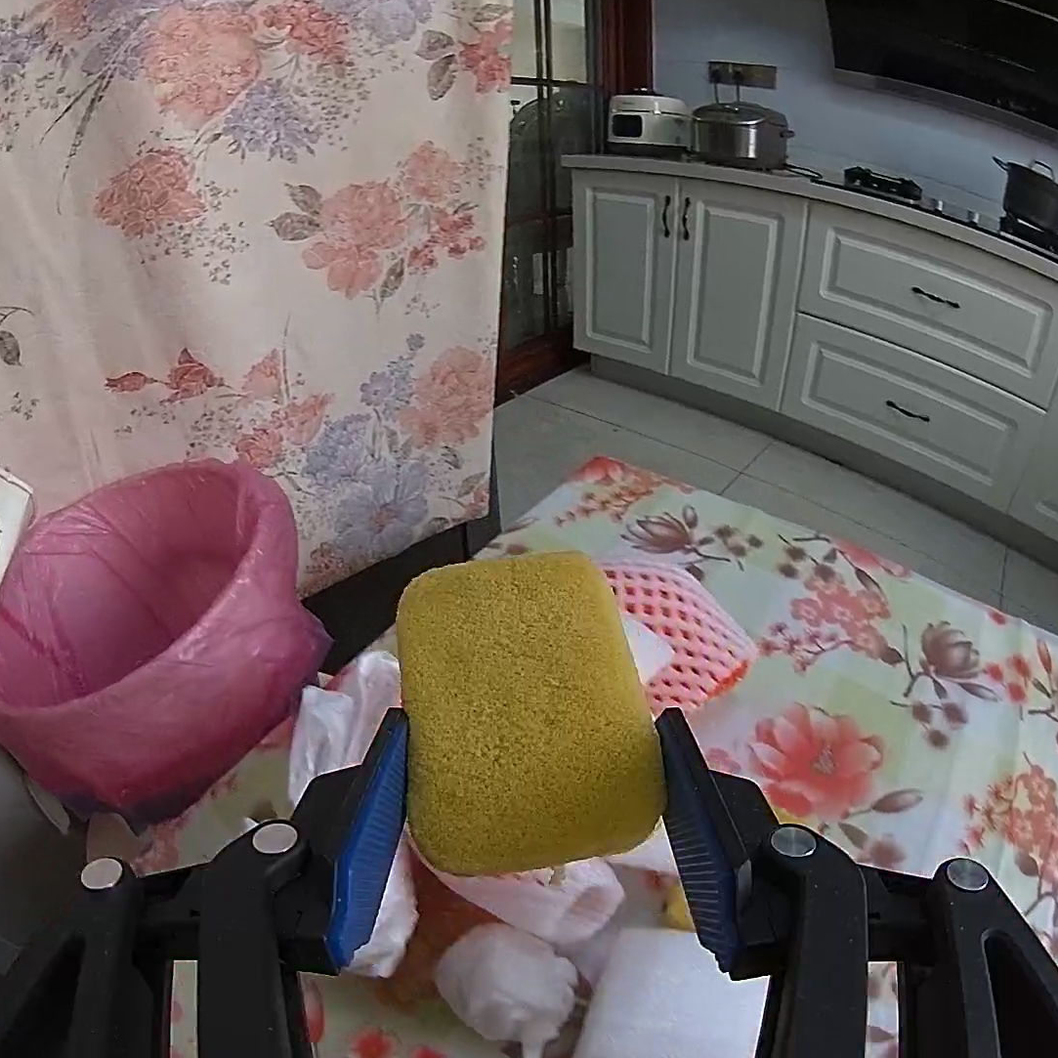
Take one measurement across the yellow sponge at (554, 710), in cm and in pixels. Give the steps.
Real span: about 4.5 cm
Opposite edges: (410, 725), (644, 701)
Apparent span = sqrt((644 - 410)^2 + (725 - 701)^2) = 235 px
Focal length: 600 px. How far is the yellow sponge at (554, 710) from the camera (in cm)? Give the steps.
Distance from the camera = focal length * real span / apparent span = 600 * 4.5 / 235 = 11.5 cm
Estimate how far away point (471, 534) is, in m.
0.81
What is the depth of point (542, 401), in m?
1.93
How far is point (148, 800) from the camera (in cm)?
28.6
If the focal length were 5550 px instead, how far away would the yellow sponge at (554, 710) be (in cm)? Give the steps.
Distance from the camera = focal length * real span / apparent span = 5550 * 4.5 / 235 = 106.3 cm
